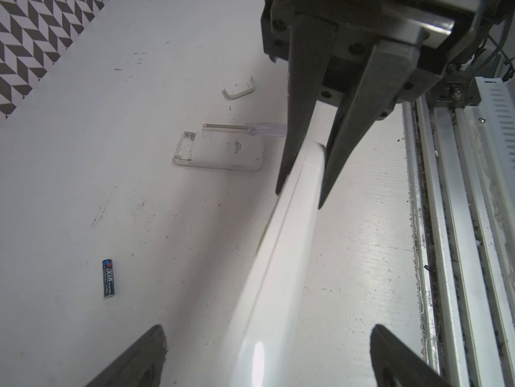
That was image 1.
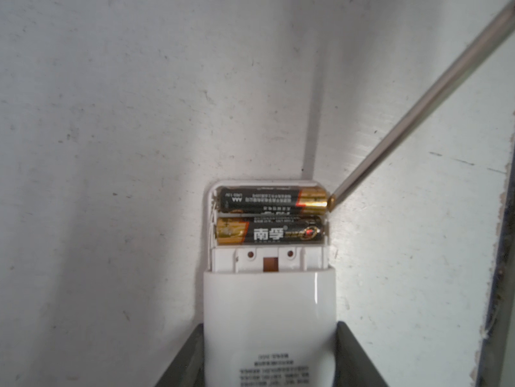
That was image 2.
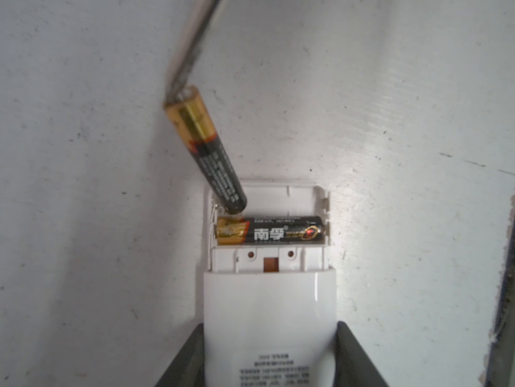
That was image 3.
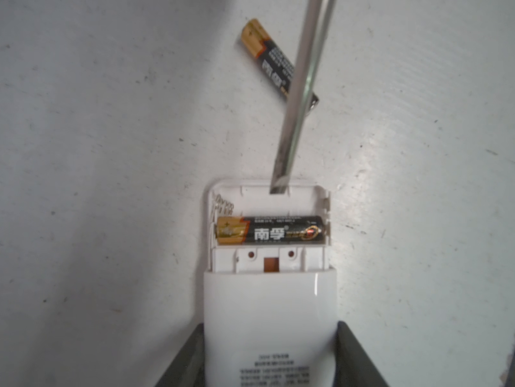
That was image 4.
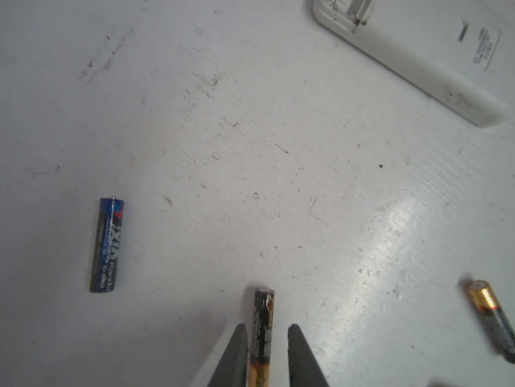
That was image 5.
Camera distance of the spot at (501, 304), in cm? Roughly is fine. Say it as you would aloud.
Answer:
Twelve centimetres.
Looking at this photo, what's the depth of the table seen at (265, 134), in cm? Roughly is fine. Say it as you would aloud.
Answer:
Thirteen centimetres.
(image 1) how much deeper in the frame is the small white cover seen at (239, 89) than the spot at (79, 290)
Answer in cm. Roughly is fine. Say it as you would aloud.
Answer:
Thirteen centimetres.
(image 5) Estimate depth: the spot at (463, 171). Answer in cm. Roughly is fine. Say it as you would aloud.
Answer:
Thirteen centimetres.
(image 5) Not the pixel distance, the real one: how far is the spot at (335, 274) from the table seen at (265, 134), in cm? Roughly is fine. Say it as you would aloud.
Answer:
Eight centimetres.
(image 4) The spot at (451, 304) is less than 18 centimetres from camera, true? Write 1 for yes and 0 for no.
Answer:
1
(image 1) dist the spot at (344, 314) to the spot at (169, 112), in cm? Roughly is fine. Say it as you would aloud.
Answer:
Thirty-nine centimetres.
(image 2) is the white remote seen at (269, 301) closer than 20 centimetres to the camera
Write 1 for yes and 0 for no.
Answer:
1
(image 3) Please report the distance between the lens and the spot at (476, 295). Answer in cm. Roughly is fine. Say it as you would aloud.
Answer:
Ten centimetres.
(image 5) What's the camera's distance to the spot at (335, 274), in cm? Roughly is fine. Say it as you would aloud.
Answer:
Twelve centimetres.
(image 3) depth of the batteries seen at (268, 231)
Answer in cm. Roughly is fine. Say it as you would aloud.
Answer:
Eight centimetres.
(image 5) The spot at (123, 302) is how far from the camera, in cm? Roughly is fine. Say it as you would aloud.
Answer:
Eleven centimetres.
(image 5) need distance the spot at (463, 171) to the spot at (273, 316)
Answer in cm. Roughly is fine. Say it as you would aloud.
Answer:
Fourteen centimetres.
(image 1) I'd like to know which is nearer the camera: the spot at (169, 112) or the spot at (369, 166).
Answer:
The spot at (369, 166).
